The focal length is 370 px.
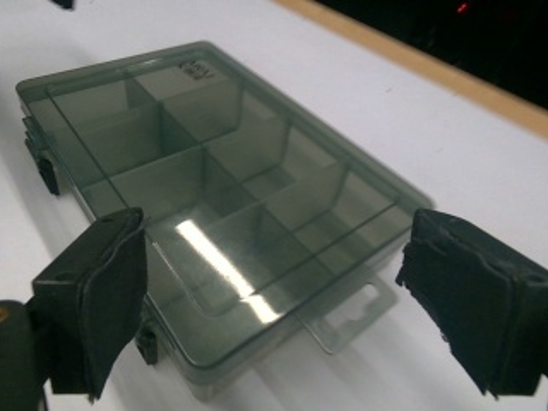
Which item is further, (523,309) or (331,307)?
(331,307)

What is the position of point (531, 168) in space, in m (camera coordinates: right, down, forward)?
(0.193, -0.028, 0.295)

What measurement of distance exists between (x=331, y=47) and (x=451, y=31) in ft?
5.453

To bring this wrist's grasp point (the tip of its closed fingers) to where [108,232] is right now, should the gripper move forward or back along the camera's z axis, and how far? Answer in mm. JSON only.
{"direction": "back", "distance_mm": 35}

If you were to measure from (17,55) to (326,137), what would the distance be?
0.947 ft

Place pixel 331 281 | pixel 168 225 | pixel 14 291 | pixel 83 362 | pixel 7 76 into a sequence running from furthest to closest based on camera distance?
pixel 7 76
pixel 168 225
pixel 14 291
pixel 331 281
pixel 83 362

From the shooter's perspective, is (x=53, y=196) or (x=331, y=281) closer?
(x=331, y=281)

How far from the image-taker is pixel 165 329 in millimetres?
121

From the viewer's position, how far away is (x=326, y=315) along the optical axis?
151mm

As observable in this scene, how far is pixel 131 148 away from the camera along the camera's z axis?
8.72 inches

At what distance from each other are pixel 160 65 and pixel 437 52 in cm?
189.1

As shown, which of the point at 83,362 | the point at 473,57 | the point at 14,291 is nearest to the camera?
the point at 83,362

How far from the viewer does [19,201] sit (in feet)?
0.668

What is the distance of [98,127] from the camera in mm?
198

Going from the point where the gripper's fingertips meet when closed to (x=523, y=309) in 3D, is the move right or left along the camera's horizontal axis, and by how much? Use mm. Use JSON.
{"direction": "right", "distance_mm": 43}

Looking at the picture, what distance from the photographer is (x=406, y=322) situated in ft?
0.622

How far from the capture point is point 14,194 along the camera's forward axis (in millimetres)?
206

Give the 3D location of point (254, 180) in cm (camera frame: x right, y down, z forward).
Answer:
(-1.3, -1.6, 24.1)

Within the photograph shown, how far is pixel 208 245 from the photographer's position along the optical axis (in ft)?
0.492

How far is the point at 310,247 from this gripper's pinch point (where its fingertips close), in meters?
0.048

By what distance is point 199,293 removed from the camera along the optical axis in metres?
0.131

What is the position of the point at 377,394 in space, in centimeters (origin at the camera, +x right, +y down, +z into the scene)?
(4.4, 8.1, 16.3)

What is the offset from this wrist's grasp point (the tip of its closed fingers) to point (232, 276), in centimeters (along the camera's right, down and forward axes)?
(-1.6, 2.0, 2.7)

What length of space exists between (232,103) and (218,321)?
17.2 cm

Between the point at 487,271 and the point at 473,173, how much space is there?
23.4 cm

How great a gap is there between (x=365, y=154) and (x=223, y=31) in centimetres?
27.0

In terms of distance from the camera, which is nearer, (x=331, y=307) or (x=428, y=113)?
(x=331, y=307)
